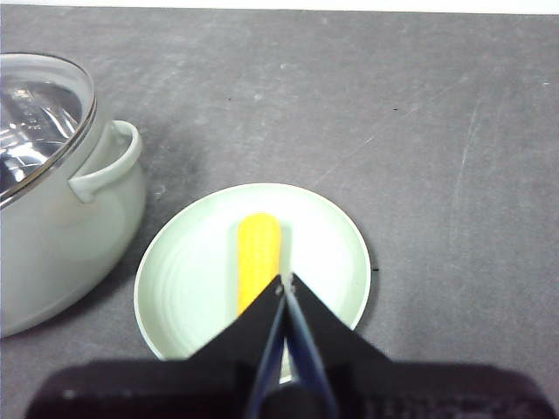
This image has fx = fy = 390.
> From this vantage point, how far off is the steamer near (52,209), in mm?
Approx. 282 mm.
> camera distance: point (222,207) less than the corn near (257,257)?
No.
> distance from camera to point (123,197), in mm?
Approx. 344 mm.
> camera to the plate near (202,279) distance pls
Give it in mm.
Approx. 360 mm.
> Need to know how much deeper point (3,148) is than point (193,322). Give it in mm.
Approx. 82 mm.
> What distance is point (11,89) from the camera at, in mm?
Approx. 397 mm.
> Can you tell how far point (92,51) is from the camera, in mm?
Approx. 681 mm.
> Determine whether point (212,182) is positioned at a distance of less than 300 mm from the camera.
No.
